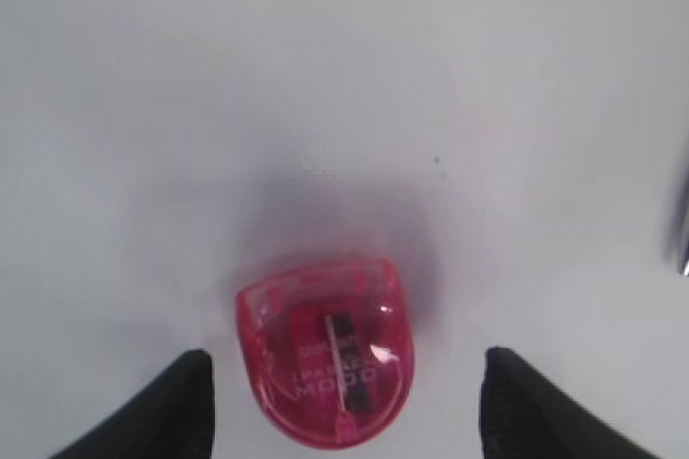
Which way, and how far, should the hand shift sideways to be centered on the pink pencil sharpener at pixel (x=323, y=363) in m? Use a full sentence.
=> The left-right offset of the pink pencil sharpener at pixel (x=323, y=363) with respect to the end effector is 0.006 m to the left.
